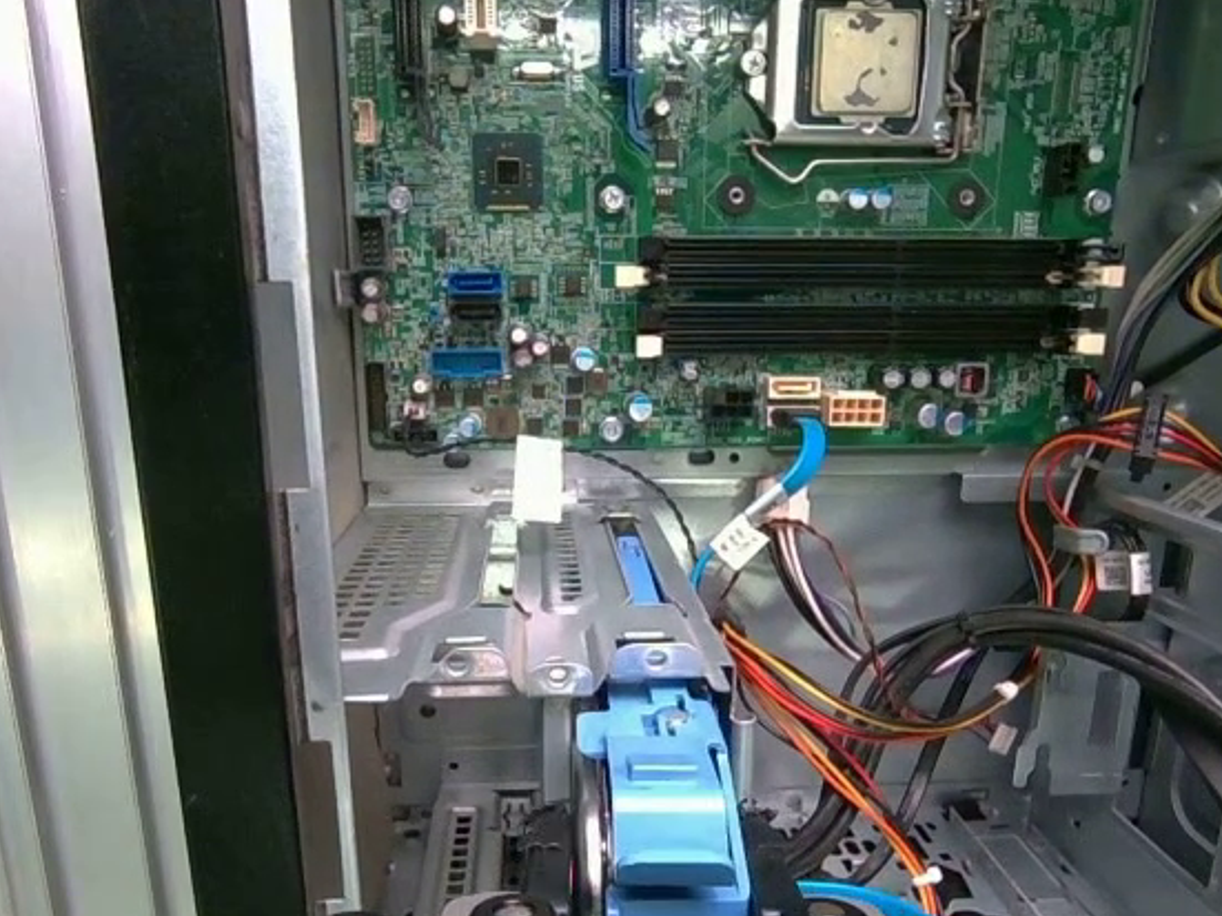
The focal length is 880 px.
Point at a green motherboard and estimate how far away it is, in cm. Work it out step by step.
Location: (662, 205)
Opposite edges: (351, 210), (1110, 210)
Apparent size = 1110 - 351 = 759 px
Real size ≈ 24.1 cm
Depth = focal length · real size / apparent size = 880 · 24.1 / 759 = 27.9 cm
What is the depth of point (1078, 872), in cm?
30.9
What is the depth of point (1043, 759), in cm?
28.6
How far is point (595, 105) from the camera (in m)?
0.266
